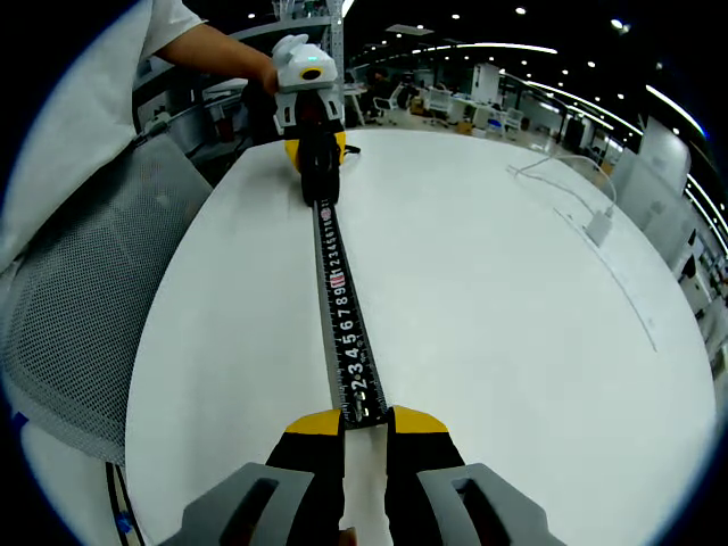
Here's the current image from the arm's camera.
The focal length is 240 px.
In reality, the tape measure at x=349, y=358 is 2.8 centimetres wide.
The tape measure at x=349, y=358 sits 13.8 centimetres from the camera.
